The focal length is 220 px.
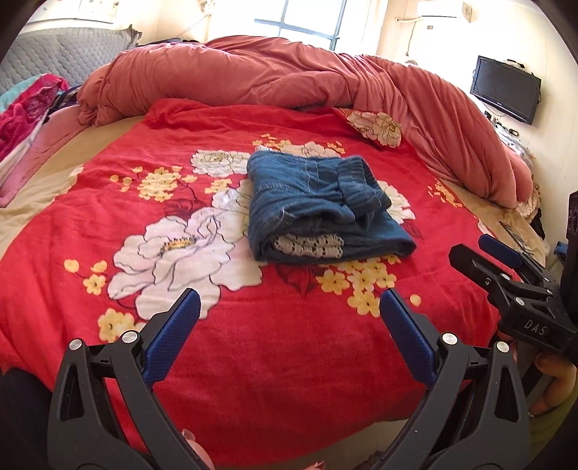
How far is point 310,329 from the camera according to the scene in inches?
5.77

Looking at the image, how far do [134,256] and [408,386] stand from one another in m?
0.262

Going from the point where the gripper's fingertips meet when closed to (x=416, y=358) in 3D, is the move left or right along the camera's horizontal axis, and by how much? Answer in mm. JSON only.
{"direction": "right", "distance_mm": 51}

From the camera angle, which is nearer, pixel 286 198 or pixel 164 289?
pixel 164 289

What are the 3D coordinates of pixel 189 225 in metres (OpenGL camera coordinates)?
(-0.102, 0.006, -0.213)

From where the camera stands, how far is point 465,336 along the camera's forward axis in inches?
6.16

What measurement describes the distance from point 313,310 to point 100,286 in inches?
7.05

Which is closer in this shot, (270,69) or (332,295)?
(332,295)

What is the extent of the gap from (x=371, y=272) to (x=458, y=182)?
0.622m

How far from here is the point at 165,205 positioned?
0.237 m

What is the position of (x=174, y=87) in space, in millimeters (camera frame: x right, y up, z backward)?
(-327, 411, -480)

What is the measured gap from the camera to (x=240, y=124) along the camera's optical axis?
495mm

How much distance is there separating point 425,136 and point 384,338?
2.143ft

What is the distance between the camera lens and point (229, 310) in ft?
0.473

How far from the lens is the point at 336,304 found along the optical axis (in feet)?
0.539

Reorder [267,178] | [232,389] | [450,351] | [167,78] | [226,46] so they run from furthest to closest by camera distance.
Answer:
[226,46] → [167,78] → [267,178] → [232,389] → [450,351]

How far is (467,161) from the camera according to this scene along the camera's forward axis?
0.477 meters

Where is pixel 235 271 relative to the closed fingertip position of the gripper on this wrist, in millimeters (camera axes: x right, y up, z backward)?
(-42, 2, -43)

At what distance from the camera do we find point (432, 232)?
0.285 metres

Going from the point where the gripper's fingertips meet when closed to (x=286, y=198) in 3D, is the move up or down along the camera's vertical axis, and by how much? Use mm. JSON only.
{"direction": "up", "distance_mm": 62}

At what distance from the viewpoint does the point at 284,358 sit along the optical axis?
0.424 feet

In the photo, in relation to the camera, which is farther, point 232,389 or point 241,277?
point 241,277

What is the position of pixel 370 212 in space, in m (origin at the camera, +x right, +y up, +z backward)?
(0.087, 0.020, -0.227)

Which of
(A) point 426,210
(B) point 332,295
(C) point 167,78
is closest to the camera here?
(B) point 332,295

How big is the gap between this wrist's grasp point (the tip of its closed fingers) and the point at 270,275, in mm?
50

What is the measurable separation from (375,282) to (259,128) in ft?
1.495

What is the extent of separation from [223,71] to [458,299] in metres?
0.699
